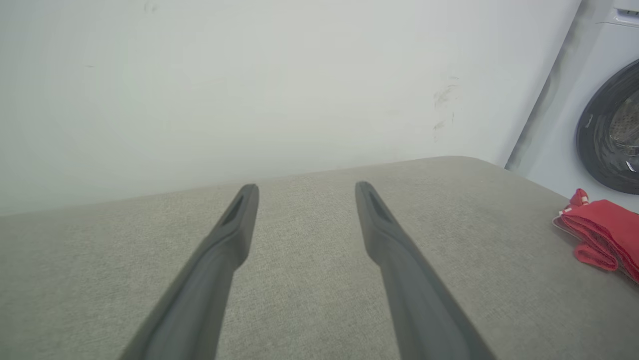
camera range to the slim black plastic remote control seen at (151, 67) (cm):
Not in the image
